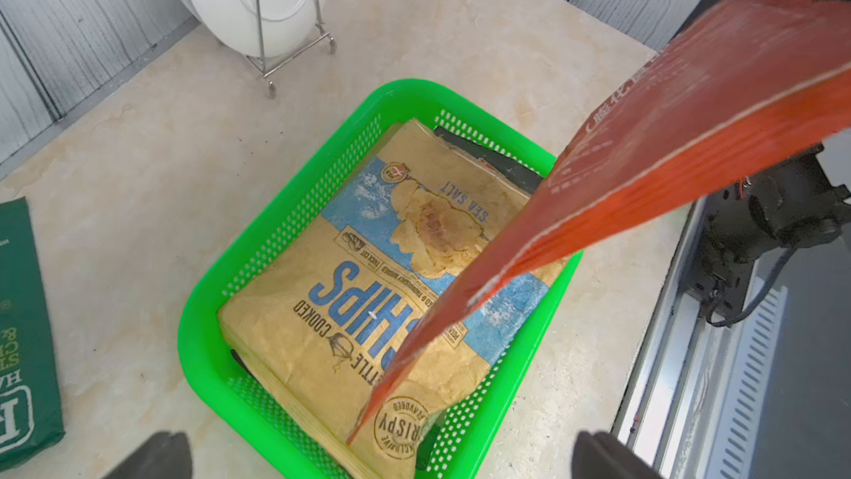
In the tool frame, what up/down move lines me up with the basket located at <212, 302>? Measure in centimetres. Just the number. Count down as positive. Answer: 14
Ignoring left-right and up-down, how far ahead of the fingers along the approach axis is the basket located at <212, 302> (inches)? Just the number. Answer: 9
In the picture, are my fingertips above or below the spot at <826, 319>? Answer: below
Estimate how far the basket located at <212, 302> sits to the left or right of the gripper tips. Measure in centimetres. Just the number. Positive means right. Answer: -13
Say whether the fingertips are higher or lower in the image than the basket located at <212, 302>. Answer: lower
